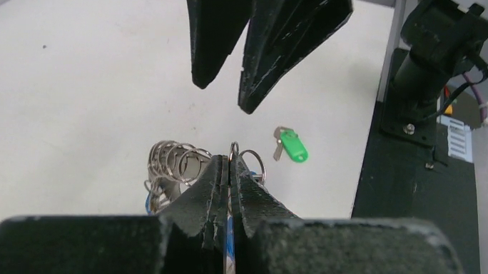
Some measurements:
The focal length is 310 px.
Are the gripper fingertips closer than 20 centimetres to the silver key near (280, 128)?
no
